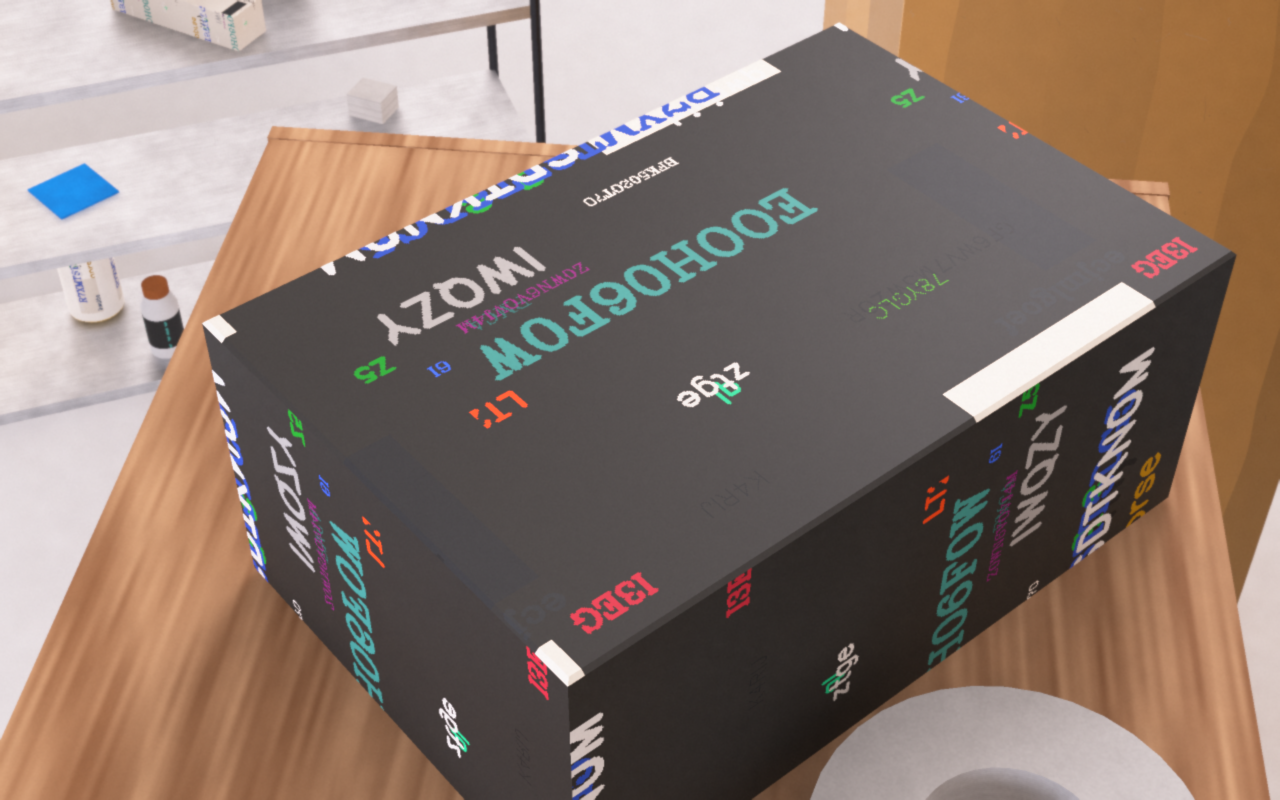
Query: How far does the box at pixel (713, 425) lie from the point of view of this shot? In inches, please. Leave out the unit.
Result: 11.8
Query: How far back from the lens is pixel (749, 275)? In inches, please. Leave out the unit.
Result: 12.9
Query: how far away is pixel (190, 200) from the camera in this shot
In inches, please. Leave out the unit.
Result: 80.4
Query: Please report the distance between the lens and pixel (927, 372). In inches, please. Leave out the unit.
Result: 12.2
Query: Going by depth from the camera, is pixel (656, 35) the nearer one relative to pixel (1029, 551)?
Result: no
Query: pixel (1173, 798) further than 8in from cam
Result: yes
